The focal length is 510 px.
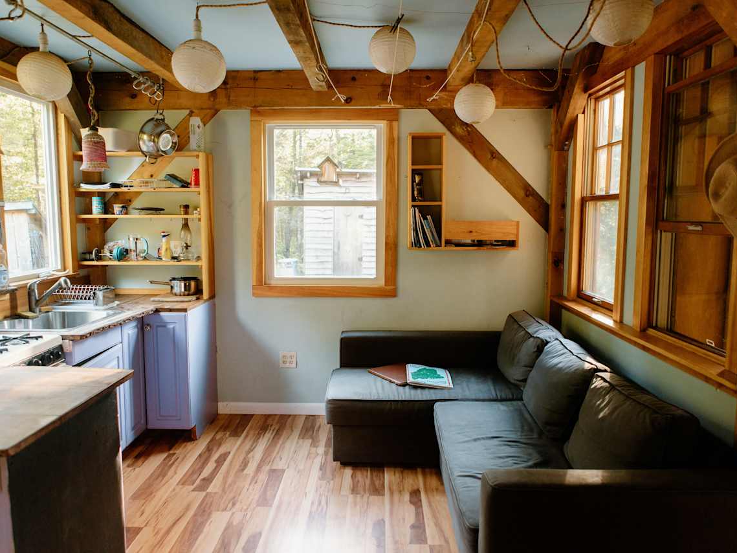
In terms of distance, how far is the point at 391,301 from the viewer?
3.78 metres

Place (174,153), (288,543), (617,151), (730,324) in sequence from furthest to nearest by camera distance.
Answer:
(174,153) > (617,151) > (288,543) > (730,324)

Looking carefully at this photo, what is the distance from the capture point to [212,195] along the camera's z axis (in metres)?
3.72

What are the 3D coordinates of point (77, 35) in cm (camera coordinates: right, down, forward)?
(-160, -133, 278)

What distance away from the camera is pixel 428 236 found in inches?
141

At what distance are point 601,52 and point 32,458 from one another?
3328 mm

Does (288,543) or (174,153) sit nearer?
(288,543)

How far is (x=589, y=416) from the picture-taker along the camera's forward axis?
6.99 feet

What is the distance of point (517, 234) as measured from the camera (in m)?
3.57

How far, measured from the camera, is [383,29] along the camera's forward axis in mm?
2106

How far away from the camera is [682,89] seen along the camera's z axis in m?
2.28

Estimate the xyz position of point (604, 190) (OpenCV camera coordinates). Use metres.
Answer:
(1.43, -0.52, 3.10)

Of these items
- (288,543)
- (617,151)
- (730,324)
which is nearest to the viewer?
(730,324)

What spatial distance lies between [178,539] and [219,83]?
6.63 ft

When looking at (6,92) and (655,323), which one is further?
(6,92)

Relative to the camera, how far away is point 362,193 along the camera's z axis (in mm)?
3759

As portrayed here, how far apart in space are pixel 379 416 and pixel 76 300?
214 centimetres

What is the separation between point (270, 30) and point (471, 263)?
204cm

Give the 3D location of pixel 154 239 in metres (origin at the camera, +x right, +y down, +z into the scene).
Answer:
(-1.60, -0.27, 3.78)

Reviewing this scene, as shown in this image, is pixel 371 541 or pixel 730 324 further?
pixel 371 541

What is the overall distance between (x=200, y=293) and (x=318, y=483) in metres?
1.65

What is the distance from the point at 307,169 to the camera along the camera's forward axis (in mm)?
3771

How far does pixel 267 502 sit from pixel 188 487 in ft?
1.58
